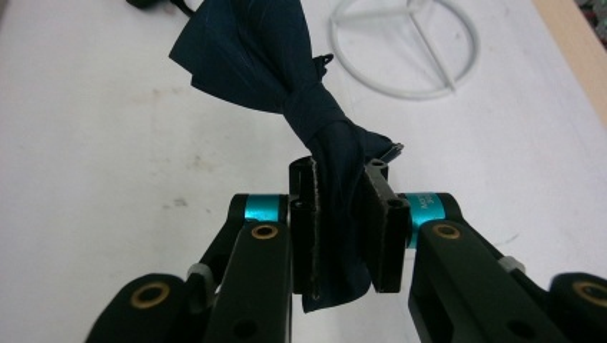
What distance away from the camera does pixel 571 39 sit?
1.045 ft

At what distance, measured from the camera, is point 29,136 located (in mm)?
233

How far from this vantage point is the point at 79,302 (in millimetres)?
191

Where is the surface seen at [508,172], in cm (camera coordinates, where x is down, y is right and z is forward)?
(0.1, 15.8, 23.8)

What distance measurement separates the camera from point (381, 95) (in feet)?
0.855

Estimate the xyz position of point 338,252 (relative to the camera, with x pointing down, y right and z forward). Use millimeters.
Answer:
(22, 10, 84)

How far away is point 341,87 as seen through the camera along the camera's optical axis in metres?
0.262

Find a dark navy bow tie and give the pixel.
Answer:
[287, 79]

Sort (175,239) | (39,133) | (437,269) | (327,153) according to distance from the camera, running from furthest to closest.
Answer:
(39,133) → (175,239) → (327,153) → (437,269)

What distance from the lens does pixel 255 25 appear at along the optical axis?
84mm

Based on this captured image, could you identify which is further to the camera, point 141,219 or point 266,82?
point 141,219

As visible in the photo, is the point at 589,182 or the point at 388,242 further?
the point at 589,182

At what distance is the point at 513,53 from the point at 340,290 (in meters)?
0.306

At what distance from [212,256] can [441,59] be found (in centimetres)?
27.6

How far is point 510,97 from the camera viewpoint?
26.5cm

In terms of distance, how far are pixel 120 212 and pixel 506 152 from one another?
0.291m

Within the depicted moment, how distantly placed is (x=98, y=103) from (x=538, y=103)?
366 millimetres

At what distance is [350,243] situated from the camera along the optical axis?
0.277 ft
